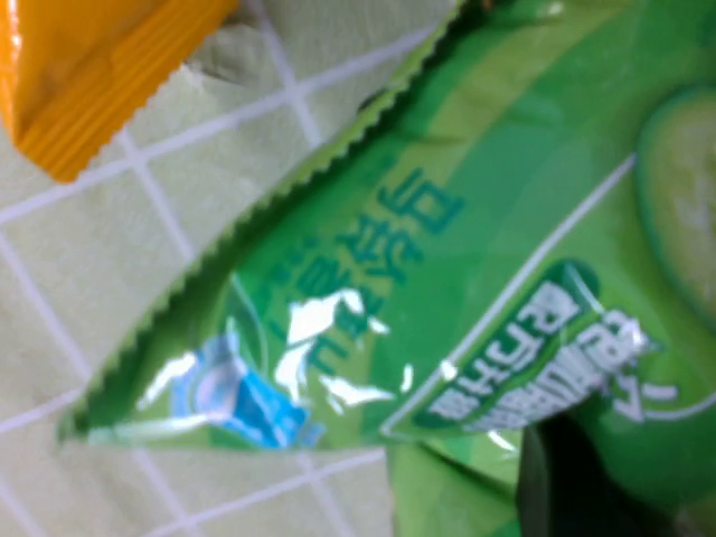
Looking at this photo, what's the depth of the spot at 461,184 (cm)?
Answer:
8.6 cm
Now determine: the spot at 219,416 or the spot at 382,35, which is farther from the camera?
Answer:
the spot at 382,35
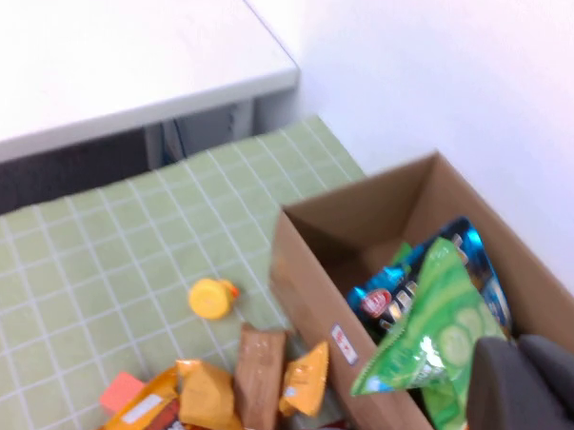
Looking at this photo, what's the depth of the spot at 400,285 (cm)?
Answer:
56.5 cm
Now determine: the spot at 353,411 or the spot at 226,49, which is farther from the camera?
Answer:
the spot at 226,49
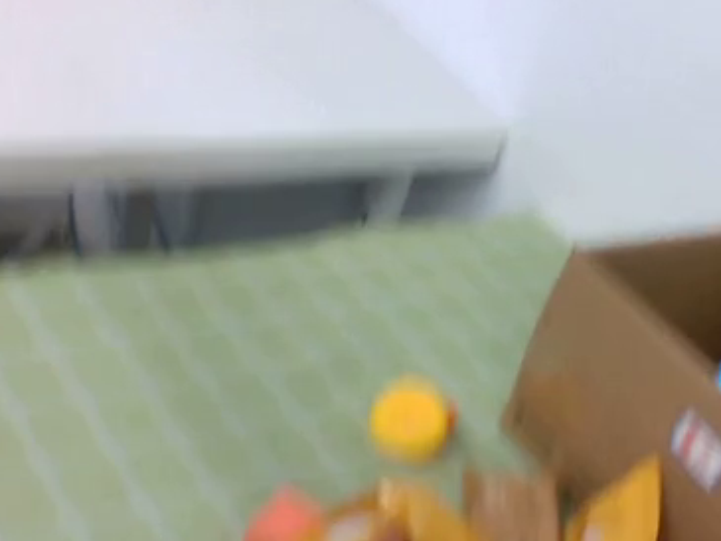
Looking at this photo, what's the depth of the spot at 435,362 (cm)?
Answer:
79.8 cm
Now determine: the spot at 301,484 or the spot at 597,192, which is farther from the camera?
Answer:
the spot at 597,192
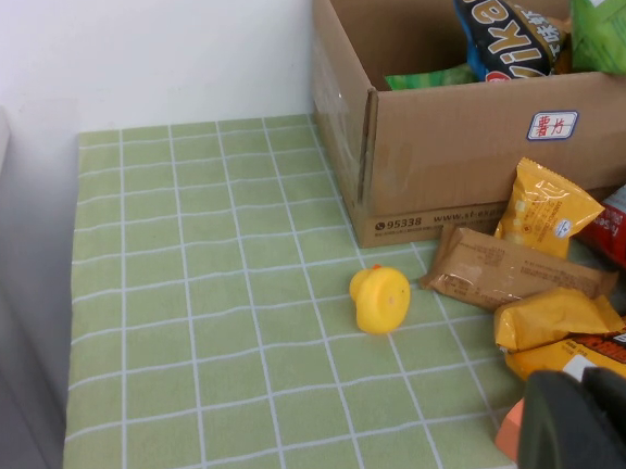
Looking at this photo, what's the depth of the spot at 184,261 (cm)?
Answer:
54.3 cm
Now determine: the spot at 123,349 or the spot at 370,67, which is farther from the camera?
Answer:
the spot at 370,67
